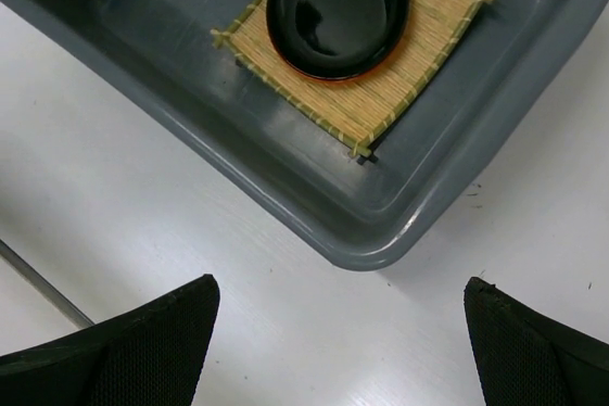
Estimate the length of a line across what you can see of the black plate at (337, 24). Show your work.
Real span ≈ 14.4 cm
Edge pixels: (268, 26), (404, 26)
Apparent span = 404 − 268 = 136 px
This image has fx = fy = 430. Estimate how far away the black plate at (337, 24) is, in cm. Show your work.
Depth = focal length × real span / apparent span = 430 × 14.4 / 136 = 45.5 cm
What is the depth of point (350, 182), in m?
0.467
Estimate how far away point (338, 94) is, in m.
0.459
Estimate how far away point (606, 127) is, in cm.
43.9
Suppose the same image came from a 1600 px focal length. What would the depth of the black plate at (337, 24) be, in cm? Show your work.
Depth = focal length × real span / apparent span = 1600 × 14.4 / 136 = 169.4 cm
